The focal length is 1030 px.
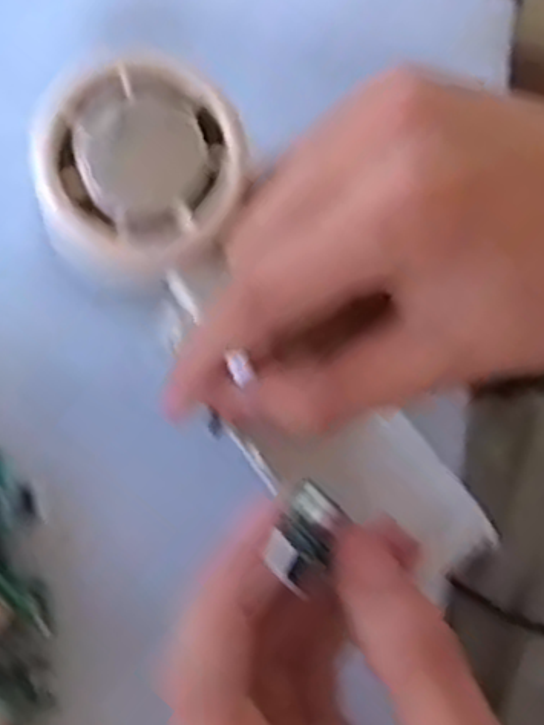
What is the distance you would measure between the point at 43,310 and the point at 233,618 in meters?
0.123

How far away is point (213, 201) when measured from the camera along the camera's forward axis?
269 mm

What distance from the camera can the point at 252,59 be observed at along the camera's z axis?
13.12 inches

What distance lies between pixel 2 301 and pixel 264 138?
0.098m

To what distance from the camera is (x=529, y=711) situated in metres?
0.437

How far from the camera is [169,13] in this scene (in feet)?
1.093

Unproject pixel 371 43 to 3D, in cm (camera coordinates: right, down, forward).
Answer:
(3.1, -10.3, 34.1)

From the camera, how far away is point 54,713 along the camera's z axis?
273 millimetres

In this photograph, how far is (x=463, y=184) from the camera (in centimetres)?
24.2

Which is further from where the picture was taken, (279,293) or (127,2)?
(127,2)

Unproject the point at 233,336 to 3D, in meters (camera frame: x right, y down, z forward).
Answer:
(-0.010, -0.006, 0.253)

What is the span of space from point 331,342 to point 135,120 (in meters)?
0.076

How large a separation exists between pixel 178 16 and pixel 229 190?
9.4 centimetres

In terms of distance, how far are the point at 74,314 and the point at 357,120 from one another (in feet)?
0.341

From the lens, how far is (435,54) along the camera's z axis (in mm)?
345

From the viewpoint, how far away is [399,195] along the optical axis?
0.235 metres

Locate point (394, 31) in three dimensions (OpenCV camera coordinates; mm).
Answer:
(39, -107, 343)

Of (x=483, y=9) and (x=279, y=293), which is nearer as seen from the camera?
(x=279, y=293)

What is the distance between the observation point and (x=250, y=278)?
250 mm

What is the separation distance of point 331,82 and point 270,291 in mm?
116
